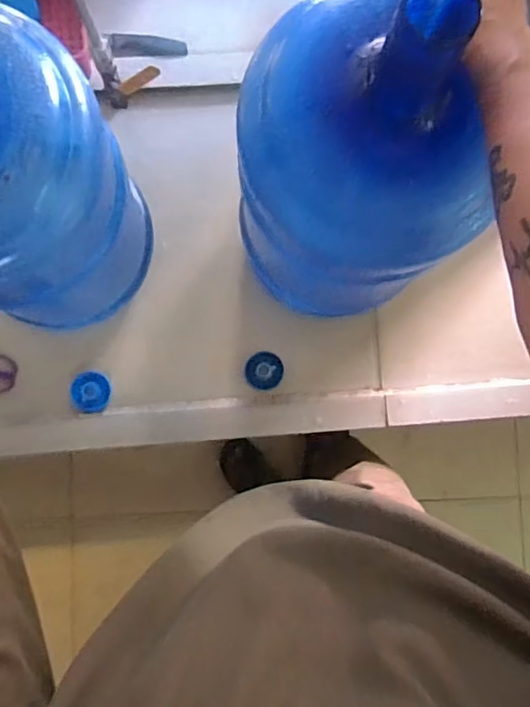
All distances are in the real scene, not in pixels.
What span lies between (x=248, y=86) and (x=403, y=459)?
123.9cm

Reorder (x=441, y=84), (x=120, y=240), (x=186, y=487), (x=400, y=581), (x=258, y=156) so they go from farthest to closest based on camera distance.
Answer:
1. (x=186, y=487)
2. (x=120, y=240)
3. (x=258, y=156)
4. (x=441, y=84)
5. (x=400, y=581)

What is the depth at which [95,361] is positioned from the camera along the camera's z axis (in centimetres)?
81.1

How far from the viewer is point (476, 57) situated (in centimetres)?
41.0

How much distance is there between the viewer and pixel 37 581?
4.251ft

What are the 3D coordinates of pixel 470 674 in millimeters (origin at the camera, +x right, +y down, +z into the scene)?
(89, 139, 235)

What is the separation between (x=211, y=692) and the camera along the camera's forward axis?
22.9 centimetres

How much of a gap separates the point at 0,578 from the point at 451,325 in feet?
2.433

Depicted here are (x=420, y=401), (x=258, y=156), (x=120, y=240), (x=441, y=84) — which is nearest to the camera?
(x=441, y=84)

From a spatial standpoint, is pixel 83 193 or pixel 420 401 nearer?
pixel 83 193

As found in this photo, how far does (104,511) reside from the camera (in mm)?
1414

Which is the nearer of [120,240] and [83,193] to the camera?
[83,193]

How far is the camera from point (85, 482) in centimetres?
140.1

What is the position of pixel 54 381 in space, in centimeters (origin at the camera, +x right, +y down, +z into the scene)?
(-30.4, 4.1, 80.0)

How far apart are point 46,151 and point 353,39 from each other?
26.5 centimetres

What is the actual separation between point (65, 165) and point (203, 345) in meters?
0.381

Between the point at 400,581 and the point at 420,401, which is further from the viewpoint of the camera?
the point at 420,401

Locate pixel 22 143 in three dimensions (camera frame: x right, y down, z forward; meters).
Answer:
(-0.196, -0.169, 0.454)

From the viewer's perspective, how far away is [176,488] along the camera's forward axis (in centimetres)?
148.4

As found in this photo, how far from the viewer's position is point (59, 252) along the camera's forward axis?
0.524 metres

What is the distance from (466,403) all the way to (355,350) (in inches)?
6.91

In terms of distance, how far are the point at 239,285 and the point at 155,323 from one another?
13.6 cm

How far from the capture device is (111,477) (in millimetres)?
1433
